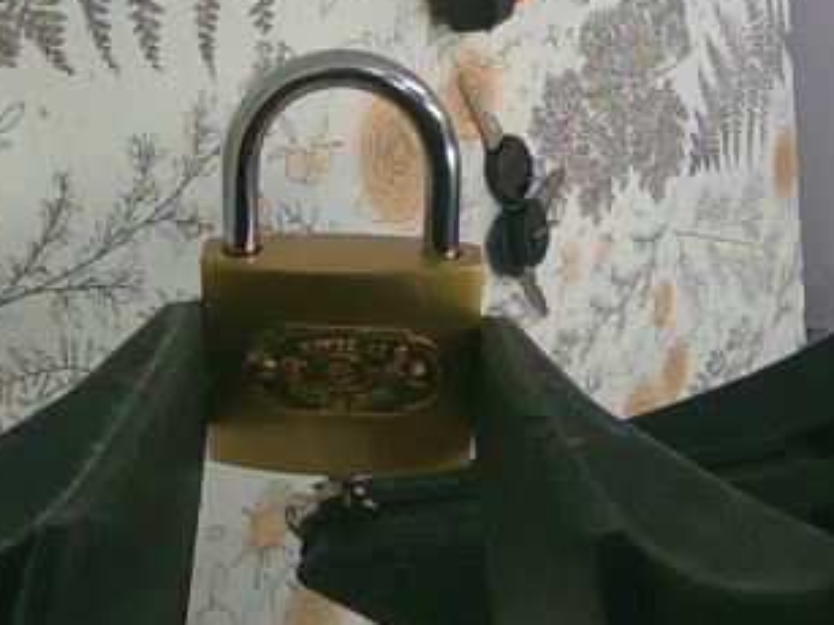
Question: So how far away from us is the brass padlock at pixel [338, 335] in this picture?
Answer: 13.6 cm.

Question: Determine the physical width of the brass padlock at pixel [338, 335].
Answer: 3.6 cm.

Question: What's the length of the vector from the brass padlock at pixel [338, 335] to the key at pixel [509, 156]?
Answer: 24.8 cm.

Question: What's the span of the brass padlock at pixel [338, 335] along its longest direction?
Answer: 5.4 cm.

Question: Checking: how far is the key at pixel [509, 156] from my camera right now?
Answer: 37.4 cm.

